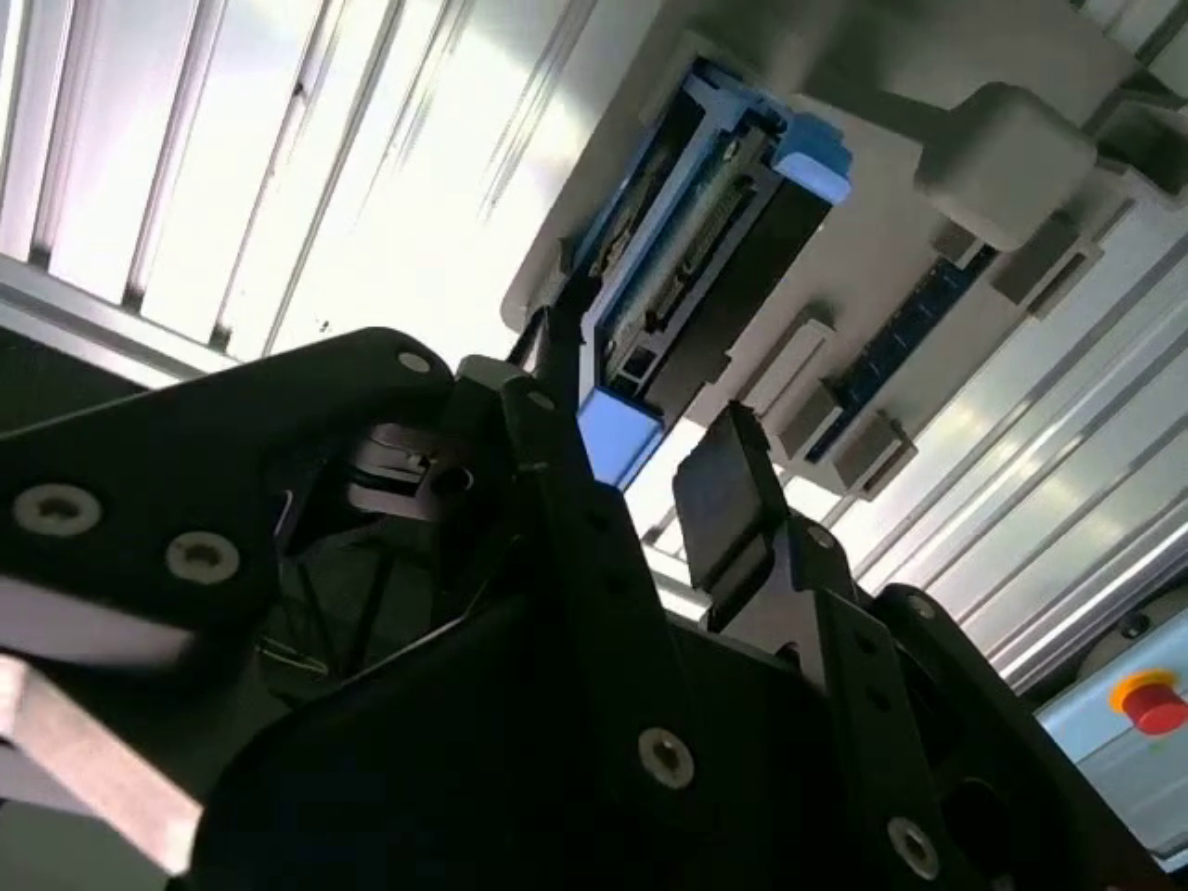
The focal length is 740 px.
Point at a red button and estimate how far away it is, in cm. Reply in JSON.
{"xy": [1157, 710], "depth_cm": 40.4}
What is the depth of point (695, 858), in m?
0.061
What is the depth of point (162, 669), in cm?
6.1
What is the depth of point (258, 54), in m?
0.282
